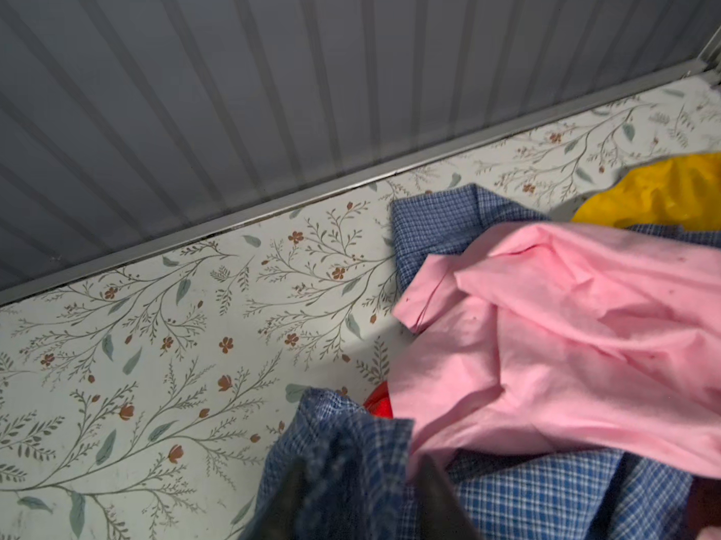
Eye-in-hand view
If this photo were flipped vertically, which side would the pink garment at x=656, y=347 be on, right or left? right
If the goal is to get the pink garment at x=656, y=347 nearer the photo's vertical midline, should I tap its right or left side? right
